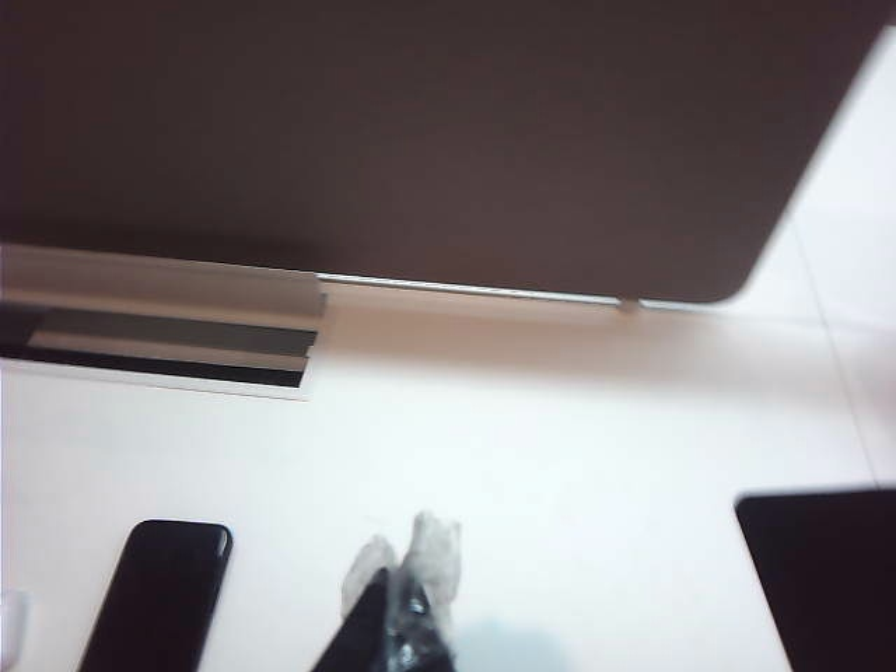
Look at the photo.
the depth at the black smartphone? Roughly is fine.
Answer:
~472 mm.
